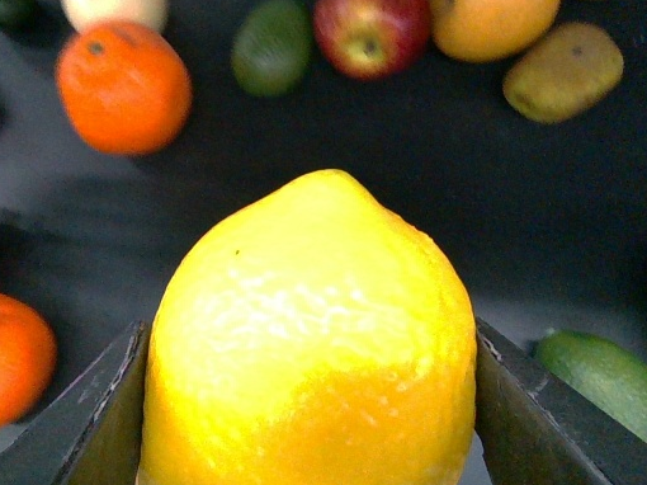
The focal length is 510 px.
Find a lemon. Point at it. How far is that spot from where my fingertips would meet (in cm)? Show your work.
Where the fingertips would meet: pixel (300, 339), depth ~ 10.0 cm
Lemon: pixel (306, 359), depth ~ 7.8 cm
Forward = object depth - fingertip depth = 7.8 - 10.0 = -2.2 cm
Right of the fingertips ~ -0.1 cm
Down from the fingertips ~ -0.2 cm
Straight-line distance = sqrt(forward**2 + right**2 + down**2) = sqrt((-2.2)**2 + (-0.1)**2 + (-0.2)**2) = 2.2 cm
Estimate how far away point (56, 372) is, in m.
0.341
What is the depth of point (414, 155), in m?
0.353
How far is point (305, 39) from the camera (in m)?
0.360
